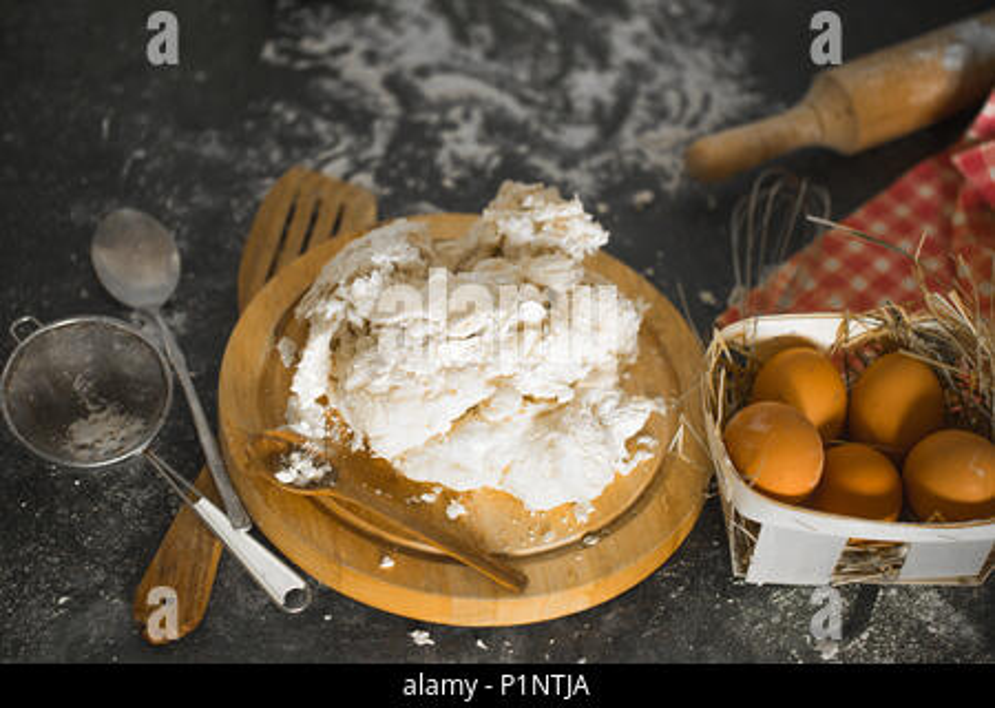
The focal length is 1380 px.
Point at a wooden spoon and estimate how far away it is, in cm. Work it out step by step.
Pixel: (262, 259)
Edge pixels: (155, 640), (319, 175)
Span in pixels = sqrt((319 - 155)**2 + (640 - 175)**2) = 493 px
True span ~ 32.6 cm
Distance = focal length * true span / span in pixels = 1380 * 32.6 / 493 = 91.3 cm
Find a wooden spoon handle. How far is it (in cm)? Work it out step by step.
Pixel: (430, 534)
Edge pixels: (337, 483), (525, 585)
Span in pixels = sqrt((525 - 337)**2 + (585 - 483)**2) = 214 px
True span ~ 11.2 cm
Distance = focal length * true span / span in pixels = 1380 * 11.2 / 214 = 72.2 cm
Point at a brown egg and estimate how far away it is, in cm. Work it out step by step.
Pixel: (896, 403)
Edge pixels: (867, 443), (923, 363)
Span in pixels = sqrt((923 - 867)**2 + (443 - 363)**2) = 98 px
True span ~ 5.3 cm
Distance = focal length * true span / span in pixels = 1380 * 5.3 / 98 = 74.6 cm
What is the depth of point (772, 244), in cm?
95.9
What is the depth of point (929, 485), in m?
0.721
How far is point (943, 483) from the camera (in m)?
0.716
